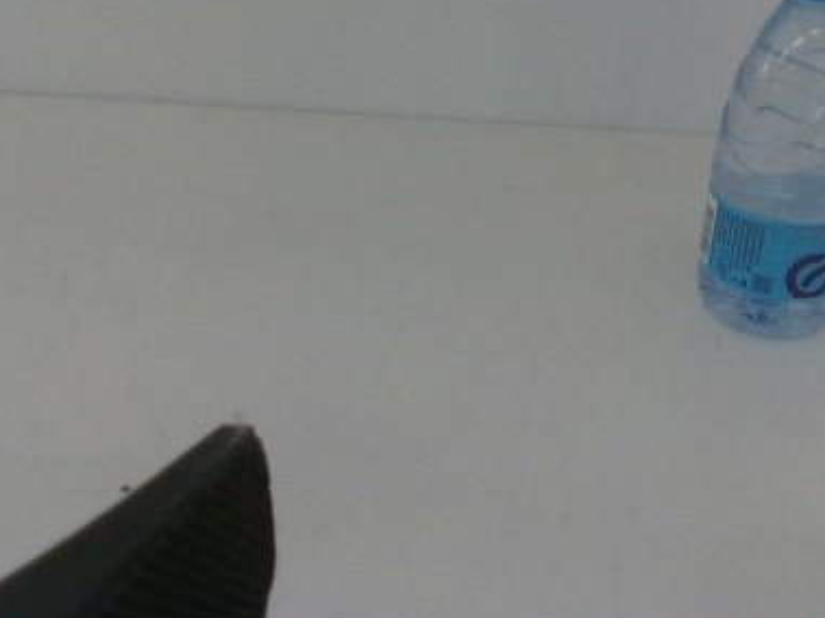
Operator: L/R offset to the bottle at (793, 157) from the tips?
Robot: Around 10.0 cm right.
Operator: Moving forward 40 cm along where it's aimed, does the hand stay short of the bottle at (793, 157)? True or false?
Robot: False
